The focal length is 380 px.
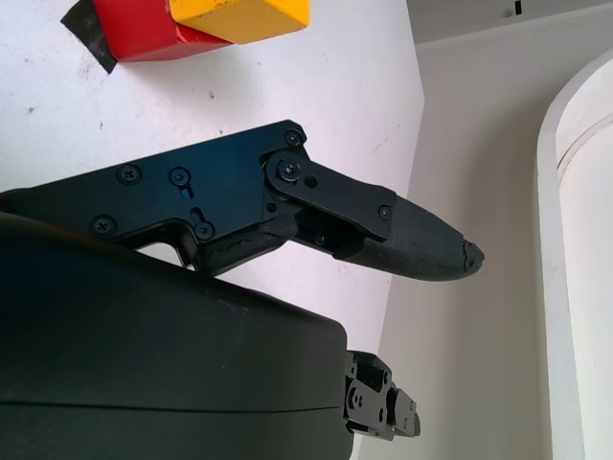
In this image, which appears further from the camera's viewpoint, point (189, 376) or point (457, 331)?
point (457, 331)

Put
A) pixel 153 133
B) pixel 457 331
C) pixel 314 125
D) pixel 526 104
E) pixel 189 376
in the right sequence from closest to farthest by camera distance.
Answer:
pixel 189 376, pixel 153 133, pixel 314 125, pixel 457 331, pixel 526 104

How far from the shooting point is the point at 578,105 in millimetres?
940

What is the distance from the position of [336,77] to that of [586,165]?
86.0 cm

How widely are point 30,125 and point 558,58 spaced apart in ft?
5.17

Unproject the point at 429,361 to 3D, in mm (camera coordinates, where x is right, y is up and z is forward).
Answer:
(248, -281, 807)

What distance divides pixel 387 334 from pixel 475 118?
0.79 meters

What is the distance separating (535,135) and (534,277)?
576 millimetres

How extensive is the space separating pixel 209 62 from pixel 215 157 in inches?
8.28

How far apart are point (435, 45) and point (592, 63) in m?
0.76

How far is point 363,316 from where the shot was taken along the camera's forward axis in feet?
1.83

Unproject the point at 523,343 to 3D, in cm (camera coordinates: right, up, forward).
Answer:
(42.9, -23.1, 76.6)

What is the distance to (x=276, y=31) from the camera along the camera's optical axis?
195 millimetres

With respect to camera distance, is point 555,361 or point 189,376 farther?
point 555,361

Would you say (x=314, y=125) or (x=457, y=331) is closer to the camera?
(x=314, y=125)

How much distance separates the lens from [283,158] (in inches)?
3.61

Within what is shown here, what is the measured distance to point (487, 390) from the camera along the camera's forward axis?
738mm

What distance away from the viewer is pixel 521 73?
4.239 ft

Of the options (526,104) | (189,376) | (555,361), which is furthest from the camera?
(526,104)

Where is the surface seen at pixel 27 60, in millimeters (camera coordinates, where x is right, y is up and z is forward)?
(-125, 74, 163)

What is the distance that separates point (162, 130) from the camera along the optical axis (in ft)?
0.75

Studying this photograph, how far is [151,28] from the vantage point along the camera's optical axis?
180mm

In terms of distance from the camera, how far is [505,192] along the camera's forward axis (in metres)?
1.01
